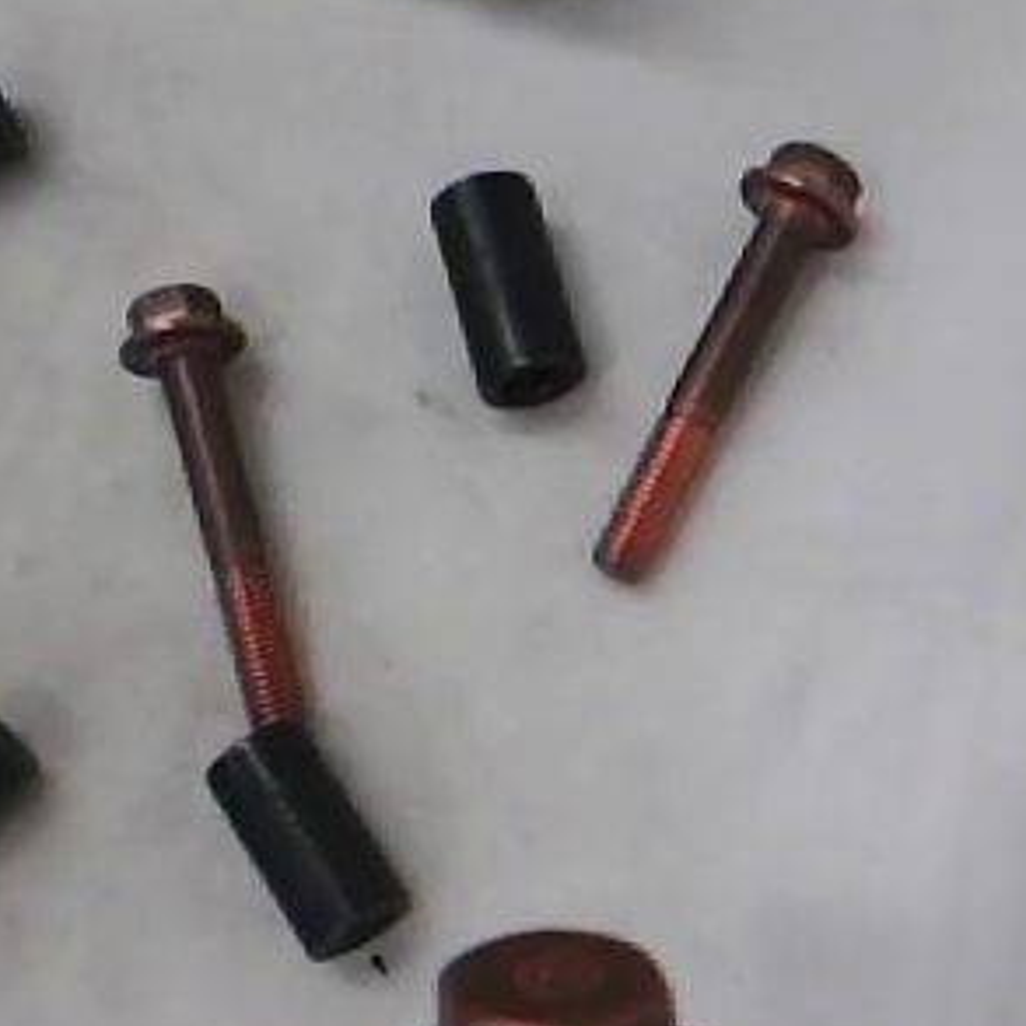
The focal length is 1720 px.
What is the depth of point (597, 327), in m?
0.289
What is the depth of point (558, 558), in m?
0.282
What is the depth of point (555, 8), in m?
0.301
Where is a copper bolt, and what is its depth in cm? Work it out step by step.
Position in the image: (187, 337)
Edges: (161, 288), (303, 687)
Size in the image = √((303 - 161)² + (687 - 288)²) = 424 px
Physical size ≈ 6.8 cm
Depth = focal length × physical size / size in the image = 1720 × 6.8 / 424 = 27.6 cm
